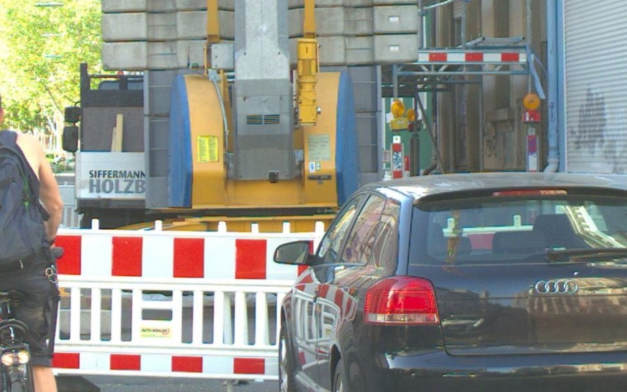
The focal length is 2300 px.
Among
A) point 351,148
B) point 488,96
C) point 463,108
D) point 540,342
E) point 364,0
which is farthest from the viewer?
point 463,108

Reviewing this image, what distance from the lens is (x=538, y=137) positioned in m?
27.8

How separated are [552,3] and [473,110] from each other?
6160 millimetres

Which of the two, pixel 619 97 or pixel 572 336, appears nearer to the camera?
pixel 572 336

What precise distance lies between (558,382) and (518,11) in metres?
19.6

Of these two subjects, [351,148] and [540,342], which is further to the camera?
[351,148]

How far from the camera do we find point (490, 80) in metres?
31.2

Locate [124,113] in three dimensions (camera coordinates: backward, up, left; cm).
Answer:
(-3119, 111, 257)

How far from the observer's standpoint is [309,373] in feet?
41.9

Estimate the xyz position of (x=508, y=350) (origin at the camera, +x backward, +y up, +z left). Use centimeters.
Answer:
(-974, -65, -82)

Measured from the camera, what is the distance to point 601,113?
79.9ft

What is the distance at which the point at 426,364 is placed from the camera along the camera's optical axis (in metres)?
9.78

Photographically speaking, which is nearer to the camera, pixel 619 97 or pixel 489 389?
pixel 489 389

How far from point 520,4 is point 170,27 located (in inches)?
282

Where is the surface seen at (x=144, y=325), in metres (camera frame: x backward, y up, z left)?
(-21.06, -1.19, 1.56)

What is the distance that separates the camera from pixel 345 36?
2313 cm

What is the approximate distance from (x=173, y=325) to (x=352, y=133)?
100 inches

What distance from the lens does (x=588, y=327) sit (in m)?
9.86

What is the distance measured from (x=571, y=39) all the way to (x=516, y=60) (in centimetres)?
64

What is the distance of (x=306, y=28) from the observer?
21.3m

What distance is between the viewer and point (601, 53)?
24.5 meters

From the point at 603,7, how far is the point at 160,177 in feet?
17.3

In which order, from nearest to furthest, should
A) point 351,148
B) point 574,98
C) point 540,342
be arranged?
point 540,342 < point 351,148 < point 574,98
